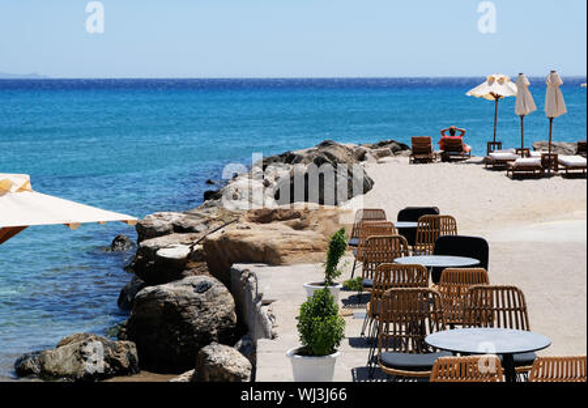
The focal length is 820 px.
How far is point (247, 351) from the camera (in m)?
10.395
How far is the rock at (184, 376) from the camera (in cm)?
995.3
